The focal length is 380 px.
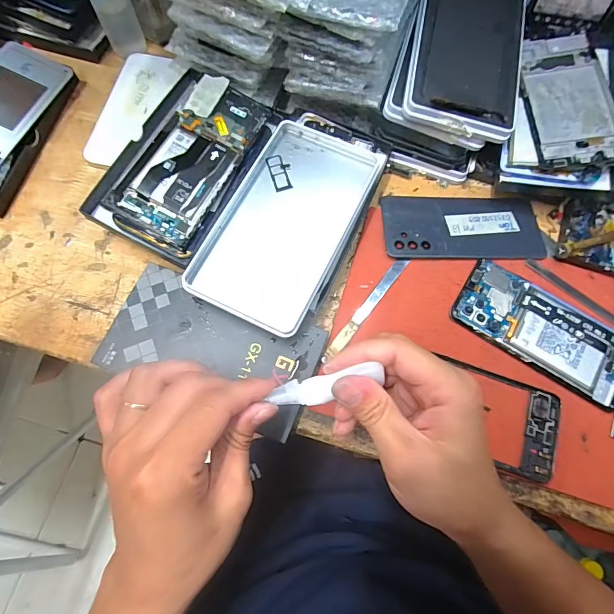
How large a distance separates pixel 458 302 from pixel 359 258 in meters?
0.097

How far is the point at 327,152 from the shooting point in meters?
0.348

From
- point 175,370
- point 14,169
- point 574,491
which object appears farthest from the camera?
point 14,169

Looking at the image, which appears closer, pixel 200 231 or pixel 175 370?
pixel 175 370

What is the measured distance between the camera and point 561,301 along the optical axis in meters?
0.340

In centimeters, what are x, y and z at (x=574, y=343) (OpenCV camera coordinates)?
(23.1, 3.1, 32.7)

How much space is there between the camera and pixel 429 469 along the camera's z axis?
200 mm

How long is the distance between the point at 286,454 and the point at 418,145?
37.6cm

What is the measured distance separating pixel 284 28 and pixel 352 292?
0.224 meters

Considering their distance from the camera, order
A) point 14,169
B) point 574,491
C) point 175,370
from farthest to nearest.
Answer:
point 14,169, point 574,491, point 175,370

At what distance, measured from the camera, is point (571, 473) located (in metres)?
0.302

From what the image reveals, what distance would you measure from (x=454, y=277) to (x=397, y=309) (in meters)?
0.063

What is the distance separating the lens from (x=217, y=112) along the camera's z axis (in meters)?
0.343

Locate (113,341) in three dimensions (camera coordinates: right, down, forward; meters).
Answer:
(-0.157, 0.028, 0.307)

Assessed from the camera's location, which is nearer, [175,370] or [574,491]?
[175,370]

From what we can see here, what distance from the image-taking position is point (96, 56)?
394 millimetres

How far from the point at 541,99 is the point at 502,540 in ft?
1.212

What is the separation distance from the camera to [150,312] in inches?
12.46

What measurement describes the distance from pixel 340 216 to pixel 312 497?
322 millimetres

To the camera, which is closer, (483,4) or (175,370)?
(175,370)

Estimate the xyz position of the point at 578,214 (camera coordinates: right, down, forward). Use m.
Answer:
(0.269, -0.092, 0.374)

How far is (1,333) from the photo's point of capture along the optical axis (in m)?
0.317

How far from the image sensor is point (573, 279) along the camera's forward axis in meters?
0.352
